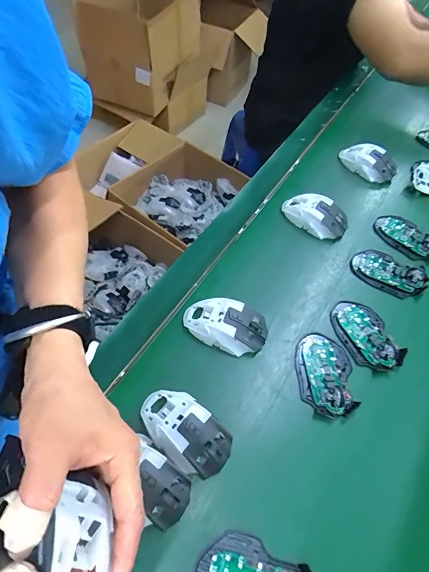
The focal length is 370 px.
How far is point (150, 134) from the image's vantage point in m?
1.703

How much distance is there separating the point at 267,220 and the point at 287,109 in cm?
67.0

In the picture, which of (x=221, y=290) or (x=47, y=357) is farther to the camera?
(x=221, y=290)

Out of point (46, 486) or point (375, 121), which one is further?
point (375, 121)

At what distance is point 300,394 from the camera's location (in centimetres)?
48.0

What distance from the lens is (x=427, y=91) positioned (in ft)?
3.016

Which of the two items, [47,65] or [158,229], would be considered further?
[158,229]

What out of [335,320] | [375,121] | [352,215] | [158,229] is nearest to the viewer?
[335,320]

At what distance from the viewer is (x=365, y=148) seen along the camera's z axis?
29.24 inches

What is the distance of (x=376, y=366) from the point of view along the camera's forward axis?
50.5 cm

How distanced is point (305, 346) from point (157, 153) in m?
1.425

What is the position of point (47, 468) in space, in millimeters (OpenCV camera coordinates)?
(-89, 97, 198)

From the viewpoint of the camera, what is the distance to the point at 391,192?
726mm

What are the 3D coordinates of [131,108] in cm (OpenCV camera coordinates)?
(-38.2, -81.8, 172.0)

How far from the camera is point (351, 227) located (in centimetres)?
65.6

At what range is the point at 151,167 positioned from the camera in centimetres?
155.3

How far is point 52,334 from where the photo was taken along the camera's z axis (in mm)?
257

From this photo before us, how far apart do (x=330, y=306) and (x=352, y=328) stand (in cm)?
4.4

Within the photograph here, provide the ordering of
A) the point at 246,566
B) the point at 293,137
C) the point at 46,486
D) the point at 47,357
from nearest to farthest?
the point at 46,486, the point at 47,357, the point at 246,566, the point at 293,137

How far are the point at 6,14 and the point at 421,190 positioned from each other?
29.48 inches

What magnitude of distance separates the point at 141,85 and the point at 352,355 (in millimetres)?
1591

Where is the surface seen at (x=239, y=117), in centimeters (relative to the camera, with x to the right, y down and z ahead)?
(8.8, -60.8, 134.1)

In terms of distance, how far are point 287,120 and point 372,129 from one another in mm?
329
